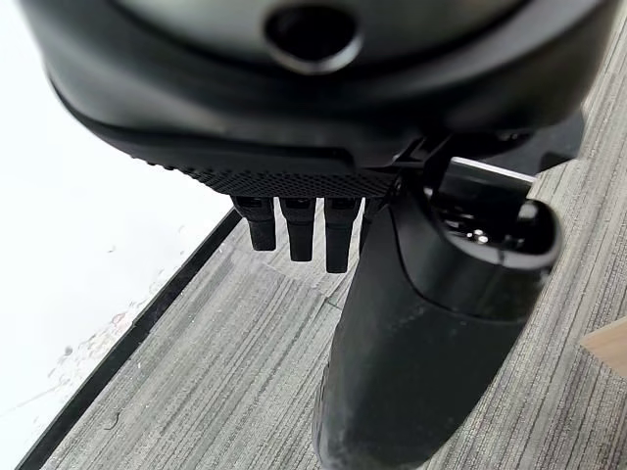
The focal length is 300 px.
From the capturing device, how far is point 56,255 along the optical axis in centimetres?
45.1

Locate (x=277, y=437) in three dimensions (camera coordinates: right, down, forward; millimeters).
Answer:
(-78, 297, 464)

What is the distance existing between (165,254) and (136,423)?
296 mm

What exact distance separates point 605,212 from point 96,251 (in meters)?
0.892

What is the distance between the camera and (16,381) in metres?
0.452

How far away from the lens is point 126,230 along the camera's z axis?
0.515 m

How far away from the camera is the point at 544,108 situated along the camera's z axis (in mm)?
50

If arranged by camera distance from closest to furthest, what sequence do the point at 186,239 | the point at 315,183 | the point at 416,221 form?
the point at 416,221 < the point at 315,183 < the point at 186,239

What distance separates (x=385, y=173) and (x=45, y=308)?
60.8cm

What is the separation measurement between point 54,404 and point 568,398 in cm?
81.4

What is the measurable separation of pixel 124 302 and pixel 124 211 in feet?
0.546

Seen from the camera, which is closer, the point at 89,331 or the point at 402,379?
the point at 402,379

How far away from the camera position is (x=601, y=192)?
1.843 ft

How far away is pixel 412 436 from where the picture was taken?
0.075 m

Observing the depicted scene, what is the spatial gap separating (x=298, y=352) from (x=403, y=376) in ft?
1.590

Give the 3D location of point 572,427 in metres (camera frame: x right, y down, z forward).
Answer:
(0.340, 0.251, 0.409)

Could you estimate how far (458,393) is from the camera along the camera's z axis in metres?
0.063

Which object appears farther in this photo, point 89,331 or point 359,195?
point 89,331

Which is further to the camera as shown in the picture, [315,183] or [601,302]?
[601,302]

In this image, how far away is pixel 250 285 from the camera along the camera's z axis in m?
0.583

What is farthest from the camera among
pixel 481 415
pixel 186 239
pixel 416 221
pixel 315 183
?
pixel 186 239

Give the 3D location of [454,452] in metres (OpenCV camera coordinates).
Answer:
(0.179, 0.292, 0.420)

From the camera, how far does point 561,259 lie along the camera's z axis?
1.677ft
